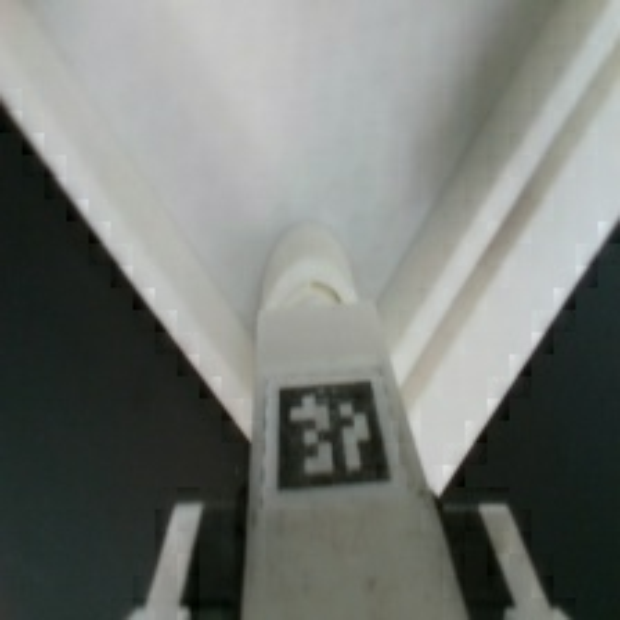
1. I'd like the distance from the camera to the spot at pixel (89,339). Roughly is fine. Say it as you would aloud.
fifteen centimetres
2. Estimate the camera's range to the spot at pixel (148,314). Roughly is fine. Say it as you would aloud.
fifteen centimetres
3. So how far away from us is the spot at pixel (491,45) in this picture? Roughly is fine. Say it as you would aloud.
fifteen centimetres
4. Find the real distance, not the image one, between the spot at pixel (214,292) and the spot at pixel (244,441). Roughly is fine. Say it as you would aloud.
four centimetres
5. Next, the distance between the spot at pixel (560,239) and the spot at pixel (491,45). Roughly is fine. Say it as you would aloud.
four centimetres
